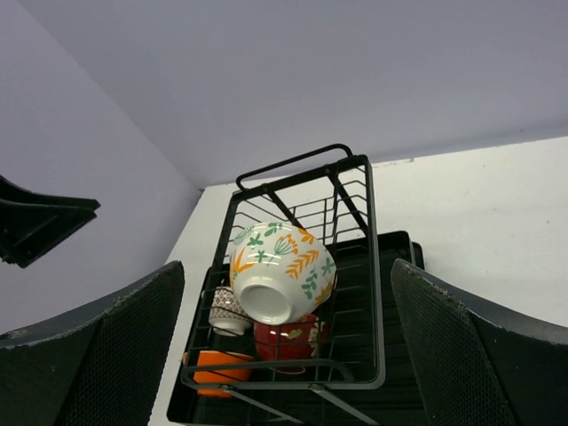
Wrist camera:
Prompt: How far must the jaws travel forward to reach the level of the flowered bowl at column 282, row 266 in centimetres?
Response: Around 8.9 centimeters to go.

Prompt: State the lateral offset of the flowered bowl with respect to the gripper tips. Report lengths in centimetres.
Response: 0.6 centimeters to the left, roughly.

